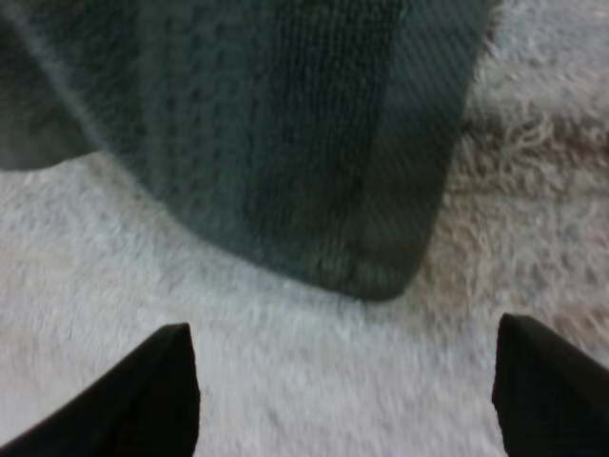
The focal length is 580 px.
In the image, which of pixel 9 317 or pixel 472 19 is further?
pixel 9 317

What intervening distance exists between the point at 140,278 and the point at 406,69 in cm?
13.6

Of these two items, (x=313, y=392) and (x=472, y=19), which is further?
(x=313, y=392)

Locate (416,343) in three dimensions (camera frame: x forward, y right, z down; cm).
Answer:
(16.6, 3.0, 3.0)

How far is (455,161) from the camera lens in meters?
0.144

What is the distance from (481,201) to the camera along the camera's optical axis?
0.472ft

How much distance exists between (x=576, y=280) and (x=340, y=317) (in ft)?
0.225

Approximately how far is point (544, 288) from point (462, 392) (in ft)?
0.132

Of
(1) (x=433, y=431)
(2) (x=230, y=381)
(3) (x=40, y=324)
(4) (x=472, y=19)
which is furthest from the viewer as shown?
(3) (x=40, y=324)

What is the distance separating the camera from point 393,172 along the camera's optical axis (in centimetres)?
14.8

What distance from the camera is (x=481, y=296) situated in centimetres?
15.1

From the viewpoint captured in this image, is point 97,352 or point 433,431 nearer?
point 433,431

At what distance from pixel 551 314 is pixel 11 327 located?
252mm

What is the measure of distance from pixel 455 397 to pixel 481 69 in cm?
8.9

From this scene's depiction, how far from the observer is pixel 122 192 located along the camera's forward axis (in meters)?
0.213

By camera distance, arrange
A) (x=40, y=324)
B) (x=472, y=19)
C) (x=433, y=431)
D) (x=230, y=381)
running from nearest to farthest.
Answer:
(x=472, y=19) → (x=433, y=431) → (x=230, y=381) → (x=40, y=324)

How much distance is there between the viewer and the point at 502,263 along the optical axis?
0.146m

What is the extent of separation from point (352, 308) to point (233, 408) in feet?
0.244

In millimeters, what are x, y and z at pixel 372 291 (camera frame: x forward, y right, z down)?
(166, 18, 16)

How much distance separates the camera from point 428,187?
14.7 cm

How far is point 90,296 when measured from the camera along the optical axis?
24.4 centimetres

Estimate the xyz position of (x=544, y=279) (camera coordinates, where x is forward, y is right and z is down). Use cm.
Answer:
(14.1, 5.7, 1.0)

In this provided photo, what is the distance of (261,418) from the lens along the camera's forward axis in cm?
21.2
